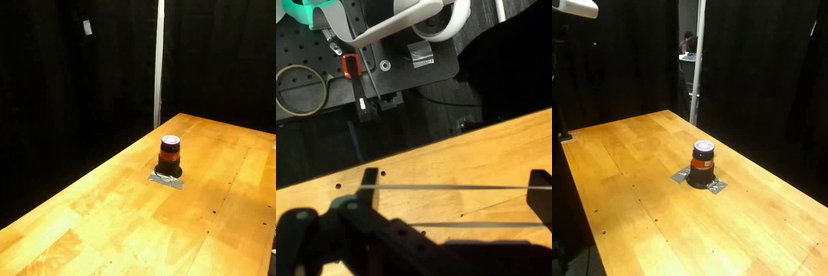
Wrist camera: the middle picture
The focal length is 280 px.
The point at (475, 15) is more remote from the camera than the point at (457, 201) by 881 mm.
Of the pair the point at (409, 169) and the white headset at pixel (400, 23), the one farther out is the point at (409, 169).
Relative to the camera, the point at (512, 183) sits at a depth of 526 mm.
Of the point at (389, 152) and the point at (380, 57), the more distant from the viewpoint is the point at (389, 152).
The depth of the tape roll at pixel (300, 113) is 456 mm.
